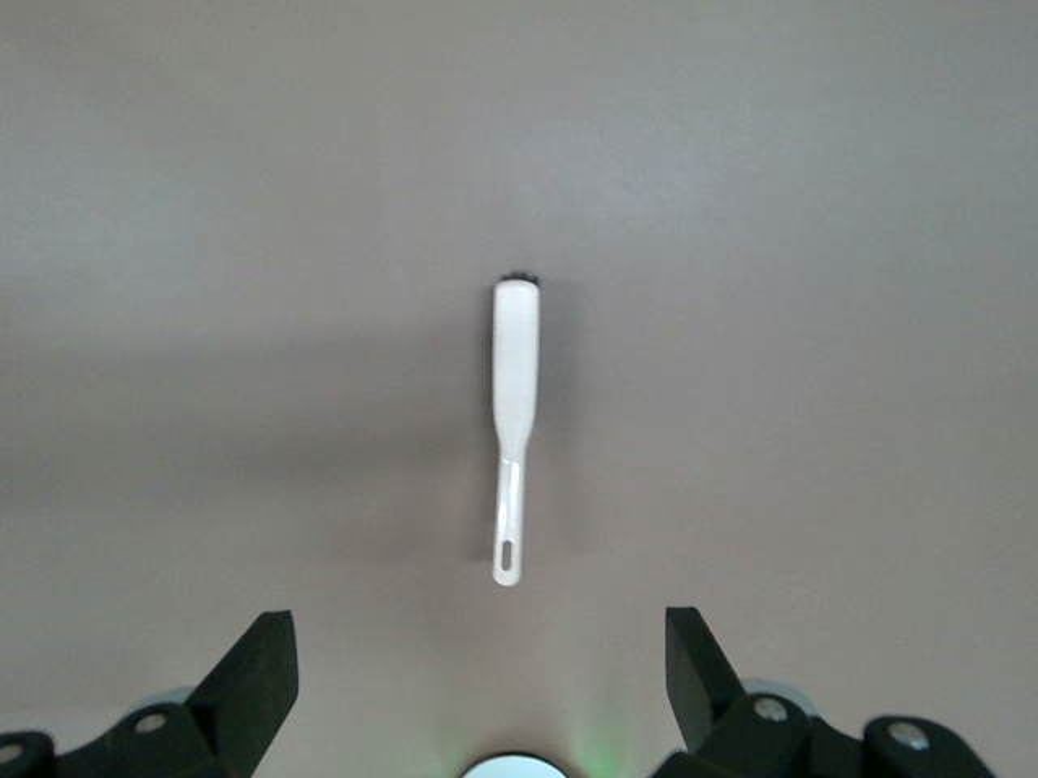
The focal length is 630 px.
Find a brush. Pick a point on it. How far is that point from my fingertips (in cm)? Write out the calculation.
Where the fingertips would meet: at (481, 619), depth ≈ 16.4 cm
Brush: at (514, 414), depth ≈ 59.2 cm
Forward = object depth - fingertip depth = 59.2 - 16.4 = 42.8 cm
Right of the fingertips ≈ 0.3 cm
Down from the fingertips ≈ -3.9 cm
Distance = sqrt(forward^2 + right^2 + down^2) = sqrt(42.8^2 + 0.3^2 + (-3.9)^2) = 43.0 cm
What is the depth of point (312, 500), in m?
0.656
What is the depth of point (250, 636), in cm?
15.7
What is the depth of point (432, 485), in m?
0.649
